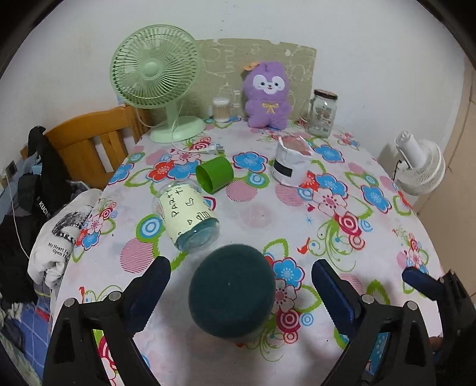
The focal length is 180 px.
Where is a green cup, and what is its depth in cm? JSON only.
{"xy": [214, 173], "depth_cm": 28.4}
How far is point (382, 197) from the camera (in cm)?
31.4
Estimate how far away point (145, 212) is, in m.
0.28
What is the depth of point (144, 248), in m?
0.23
